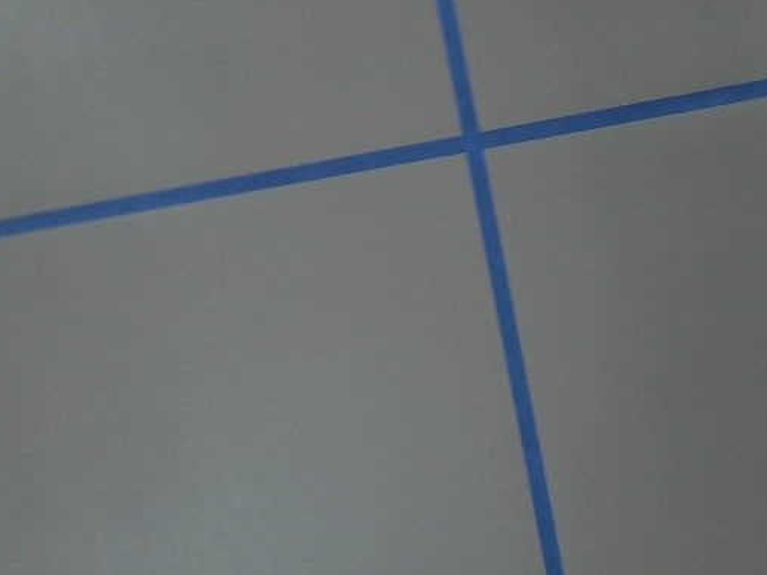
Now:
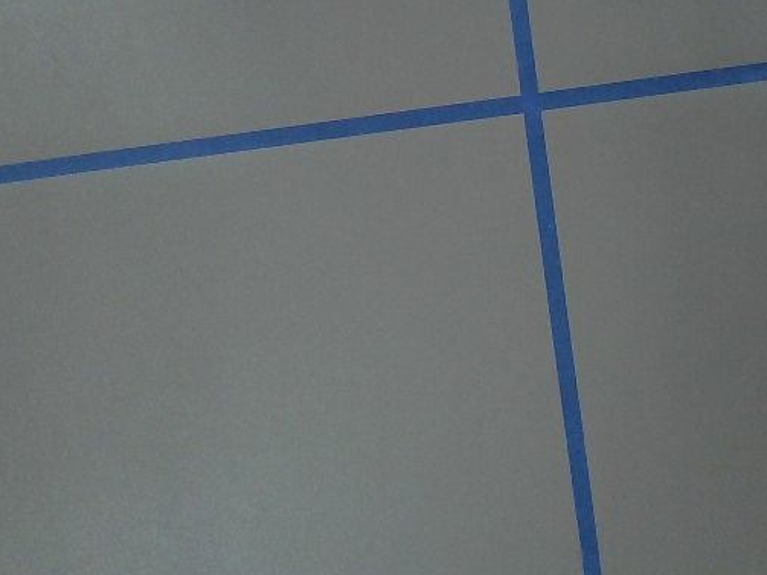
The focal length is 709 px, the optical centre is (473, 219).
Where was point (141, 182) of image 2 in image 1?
[91, 239]
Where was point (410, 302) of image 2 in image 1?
[363, 345]
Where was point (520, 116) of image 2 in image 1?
[463, 156]
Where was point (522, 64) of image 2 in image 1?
[461, 105]
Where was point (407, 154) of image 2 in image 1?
[353, 199]
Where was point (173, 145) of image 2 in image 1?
[121, 201]
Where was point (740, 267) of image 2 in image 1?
[687, 295]
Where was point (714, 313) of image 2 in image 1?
[664, 341]
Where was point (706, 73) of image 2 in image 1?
[644, 105]
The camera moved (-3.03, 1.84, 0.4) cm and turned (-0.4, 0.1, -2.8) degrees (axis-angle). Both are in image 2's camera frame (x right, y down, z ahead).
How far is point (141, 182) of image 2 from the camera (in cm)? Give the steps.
Match in image 1: (91, 239)
Lens distortion: small
Corrected for the turn = (91, 239) rotated by (0.4, -0.1, 2.8) degrees = (89, 215)
Shift in x = 89 - 141 = -52 px
Pixels from centre = 89 - 473 = -384 px
Depth = (focal length * move right - pixels from centre * move ahead) / shift = (709 * (-3.03) - (-384) * 0.4) / (-52) = (-2148.27 - (-153.6)) / (-52) = -1994.67 / (-52) = 38.4 cm
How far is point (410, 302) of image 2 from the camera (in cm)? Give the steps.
Match in image 1: (363, 345)
Lens distortion: small
Corrected for the turn = (363, 345) rotated by (0.4, -0.1, 2.8) degrees = (356, 334)
Shift in x = 356 - 410 = -54 px
Pixels from centre = 356 - 473 = -117 px
Depth = (focal length * move right - pixels from centre * move ahead) / shift = (709 * (-3.03) - (-117) * 0.4) / (-54) = (-2148.27 - (-46.8)) / (-54) = -2101.47 / (-54) = 38.9 cm
